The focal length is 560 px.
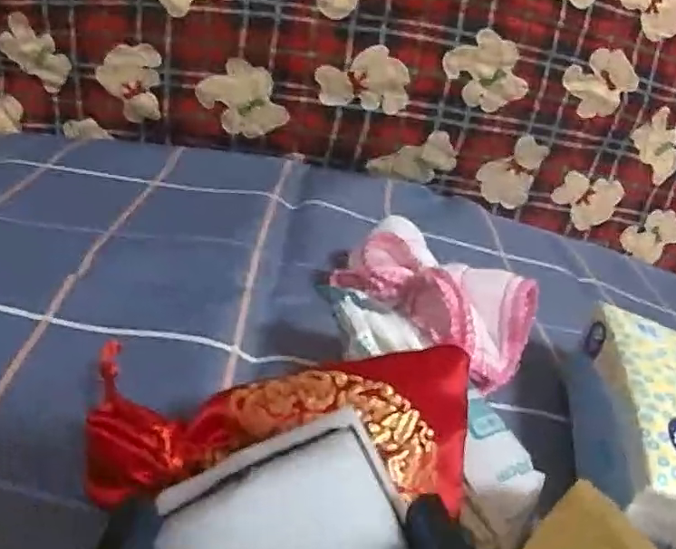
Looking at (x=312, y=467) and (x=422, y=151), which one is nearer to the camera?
(x=312, y=467)

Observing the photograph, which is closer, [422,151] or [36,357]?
[36,357]

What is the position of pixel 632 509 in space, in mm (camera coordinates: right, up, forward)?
(102, -74, 156)

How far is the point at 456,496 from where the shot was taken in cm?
14.4

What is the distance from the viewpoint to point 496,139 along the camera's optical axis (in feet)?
1.532

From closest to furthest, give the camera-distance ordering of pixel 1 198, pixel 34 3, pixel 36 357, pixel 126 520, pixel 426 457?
pixel 126 520, pixel 426 457, pixel 36 357, pixel 1 198, pixel 34 3

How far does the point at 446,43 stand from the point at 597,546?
0.395 m

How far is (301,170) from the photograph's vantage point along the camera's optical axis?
1.491 feet

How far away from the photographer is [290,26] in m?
0.403

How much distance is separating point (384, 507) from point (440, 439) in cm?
4.4

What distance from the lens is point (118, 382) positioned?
7.97 inches

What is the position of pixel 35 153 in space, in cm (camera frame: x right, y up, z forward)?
(-23.9, 10.7, 39.5)

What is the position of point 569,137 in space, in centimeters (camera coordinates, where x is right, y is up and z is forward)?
(21.1, 13.1, 46.7)

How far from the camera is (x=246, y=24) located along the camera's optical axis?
0.399 meters

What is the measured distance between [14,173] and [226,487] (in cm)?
35.5

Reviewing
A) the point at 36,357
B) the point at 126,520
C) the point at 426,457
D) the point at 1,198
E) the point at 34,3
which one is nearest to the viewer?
the point at 126,520

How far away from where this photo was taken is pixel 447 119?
45.5cm

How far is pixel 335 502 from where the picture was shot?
10.3 cm

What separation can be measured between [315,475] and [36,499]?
106 mm

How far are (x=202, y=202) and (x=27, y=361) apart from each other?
7.47 inches

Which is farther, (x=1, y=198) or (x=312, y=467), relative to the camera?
(x=1, y=198)

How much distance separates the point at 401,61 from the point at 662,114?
0.853 feet

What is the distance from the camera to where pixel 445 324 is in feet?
0.746
